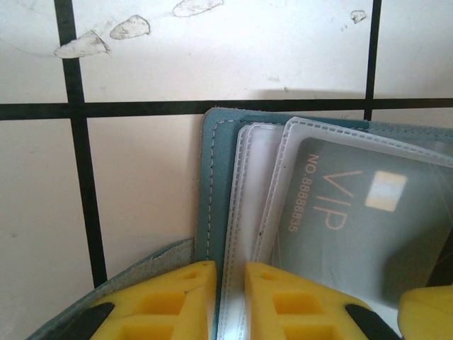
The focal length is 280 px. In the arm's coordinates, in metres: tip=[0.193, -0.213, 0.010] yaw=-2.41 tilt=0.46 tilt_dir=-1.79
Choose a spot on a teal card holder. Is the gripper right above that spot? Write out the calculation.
Teal card holder: at (211, 190)
Going straight down, the gripper lands at: (227, 270)
Gap right in the image ≈ -0.004 m
Gap up in the image ≈ 0.028 m
Image right, in the arm's axes = (cos(yaw), sin(yaw)) = (cos(-2.41), sin(-2.41)) = (-0.744, -0.668)
Image up, in the arm's axes = (-sin(yaw), cos(yaw)) = (0.668, -0.744)
Move = gap right × image right + gap up × image up = -0.004 × (-0.744, -0.668) + 0.028 × (0.668, -0.744) = (0.022, -0.018) m
New position = tip + move = (0.193, -0.213) + (0.022, -0.018) = (0.215, -0.231) m
Distance to move = √(0.022² + (-0.018)²) = 0.028 m
Lined up (within 0.02 m)? 0.028 ≥ 0.02, so no
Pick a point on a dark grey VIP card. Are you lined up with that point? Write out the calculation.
Dark grey VIP card: at (354, 219)
Going straight down, the gripper lands at: (227, 270)
Gap right in the image ≈ 0.050 m
Gap up in the image ≈ 0.013 m
Image right, in the arm's axes = (cos(yaw), sin(yaw)) = (cos(-2.41), sin(-2.41)) = (-0.744, -0.668)
Image up, in the arm's axes = (-sin(yaw), cos(yaw)) = (0.668, -0.744)
Move = gap right × image right + gap up × image up = 0.050 × (-0.744, -0.668) + 0.013 × (0.668, -0.744) = (-0.029, -0.043) m
New position = tip + move = (0.193, -0.213) + (-0.029, -0.043) = (0.164, -0.256) m
Distance to move = √((-0.029)² + (-0.043)²) = 0.052 m
Lined up (within 0.02 m)? 0.052 ≥ 0.02, so no
